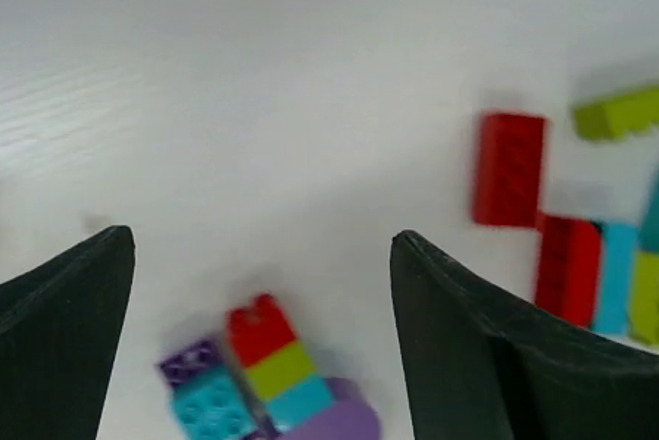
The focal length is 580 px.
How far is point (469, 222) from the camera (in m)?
0.333
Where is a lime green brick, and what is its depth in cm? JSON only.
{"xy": [286, 365], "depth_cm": 28.9}
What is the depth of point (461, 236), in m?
0.332
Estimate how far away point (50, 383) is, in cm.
9.8
